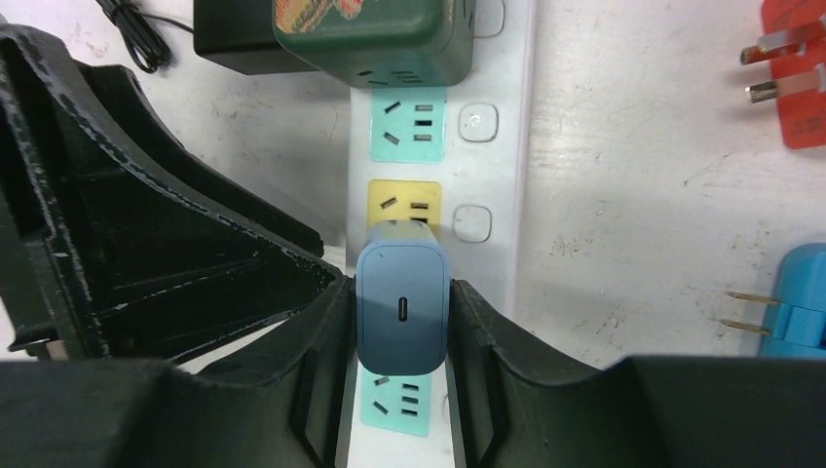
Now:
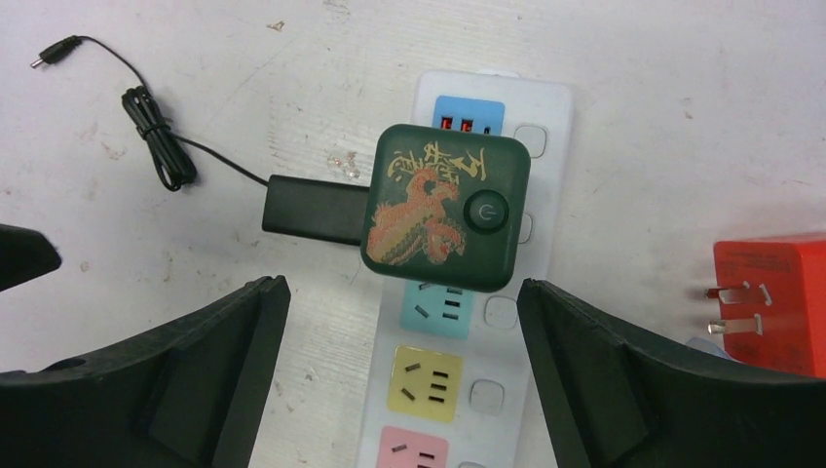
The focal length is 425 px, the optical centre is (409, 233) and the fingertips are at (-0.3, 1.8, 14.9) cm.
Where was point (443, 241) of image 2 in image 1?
out of view
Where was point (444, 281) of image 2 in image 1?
[370, 45]
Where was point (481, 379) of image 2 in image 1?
[464, 204]
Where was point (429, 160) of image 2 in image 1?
out of view
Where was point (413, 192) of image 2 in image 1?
out of view
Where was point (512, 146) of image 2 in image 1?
out of view
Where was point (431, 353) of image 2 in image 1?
[407, 182]
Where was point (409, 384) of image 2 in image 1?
[387, 219]
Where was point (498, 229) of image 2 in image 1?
out of view
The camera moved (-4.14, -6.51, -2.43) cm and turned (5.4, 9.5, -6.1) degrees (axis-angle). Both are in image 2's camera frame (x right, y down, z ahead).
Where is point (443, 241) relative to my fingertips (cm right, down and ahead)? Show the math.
Match in image 1: out of view, so can't triangulate
Depth ≈ 15.0 cm
Right of the camera = (x − centre x) × depth / focal length = (443 − 409) × 15.0 / 425 = 1.2 cm
Down from the camera = (y − centre y) × depth / focal length = (241 − 233) × 15.0 / 425 = 0.3 cm
From the fingertips = (right, down, depth) − fingertips = (1.2, 0.3, 15.0) − (-0.3, 1.8, 14.9) = (1.5, -1.5, 0.1) cm
If I closed now, would that point be between the fingertips? maybe
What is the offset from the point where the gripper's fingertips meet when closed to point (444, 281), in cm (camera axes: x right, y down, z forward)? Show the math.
Match in image 1: (370, 45)
Lens distortion: small
With the camera's turn undone = (370, 45) rotated by (-5.4, -9.5, 6.1) degrees = (318, 80)
Disparity in y = 80 − 281 = -201 px
Pixels from centre = 80 − 233 = -153 px
Depth = (focal length × move down − pixels from centre × move ahead) / disparity = (425 × (-6.51) − (-153) × (-2.43)) / (-201) = (-2766.75 − 371.79) / (-201) = -3138.54 / (-201) = 15.6 cm
Right of the camera = (x − centre x) × depth / focal length = (444 − 409) × 15.6 / 425 = 1.3 cm
Down from the camera = (y − centre y) × depth / focal length = (281 − 233) × 15.6 / 425 = 1.8 cm
From the fingertips = (right, down, depth) − fingertips = (1.3, 1.8, 15.6) − (-0.3, 1.8, 14.9) = (1.6, 0.0, 0.7) cm
If I closed now, would that point be between the fingertips? yes
